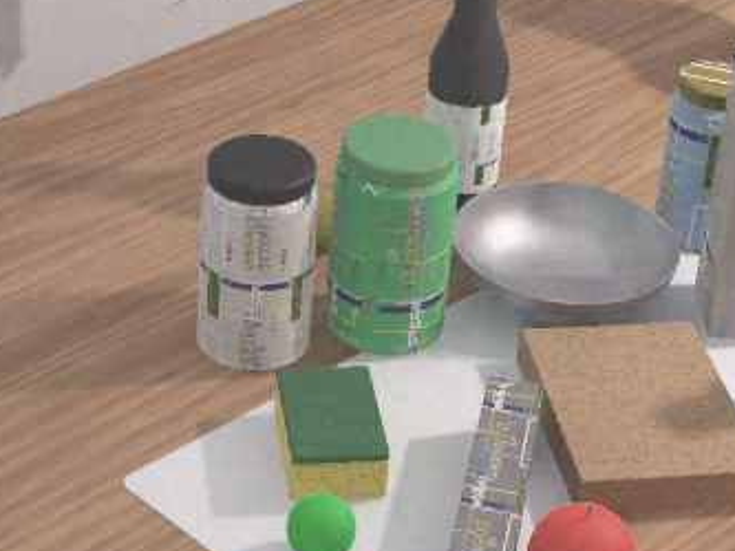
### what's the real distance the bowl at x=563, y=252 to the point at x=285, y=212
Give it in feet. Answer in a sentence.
It's about 1 ft.

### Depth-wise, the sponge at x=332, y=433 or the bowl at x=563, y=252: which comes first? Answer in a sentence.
It looks like the sponge is nearer.

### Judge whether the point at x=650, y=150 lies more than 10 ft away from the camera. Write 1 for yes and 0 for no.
0

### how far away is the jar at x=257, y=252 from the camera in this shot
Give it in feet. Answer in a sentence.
I'd say 5 ft.

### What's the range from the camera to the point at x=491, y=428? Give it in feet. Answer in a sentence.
That's 5 ft.

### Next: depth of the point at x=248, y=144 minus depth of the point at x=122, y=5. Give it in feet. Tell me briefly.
Just about -1 ft.

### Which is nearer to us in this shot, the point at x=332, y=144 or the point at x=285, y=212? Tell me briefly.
the point at x=285, y=212

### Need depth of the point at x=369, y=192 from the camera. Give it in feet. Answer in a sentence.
It's about 5 ft away.

